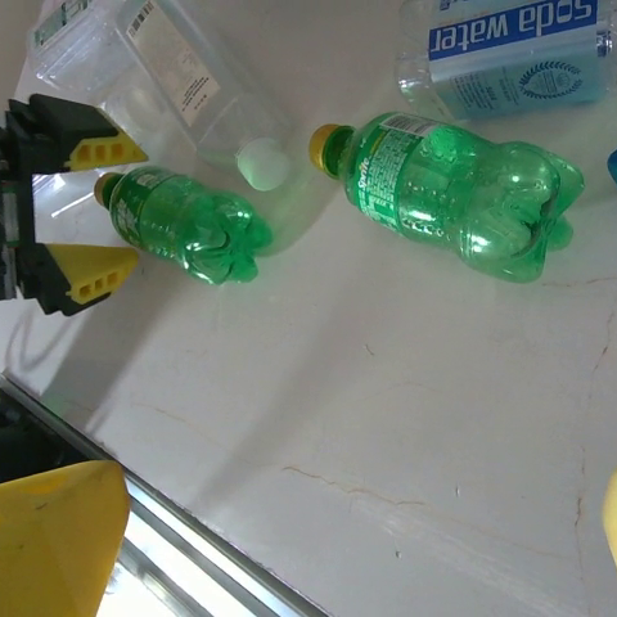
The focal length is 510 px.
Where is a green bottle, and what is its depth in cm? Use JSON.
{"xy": [459, 192], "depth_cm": 22.4}
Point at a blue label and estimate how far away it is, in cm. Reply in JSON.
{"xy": [536, 19], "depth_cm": 22.2}
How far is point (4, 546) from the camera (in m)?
0.064
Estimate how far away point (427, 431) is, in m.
0.277
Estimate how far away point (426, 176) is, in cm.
23.4
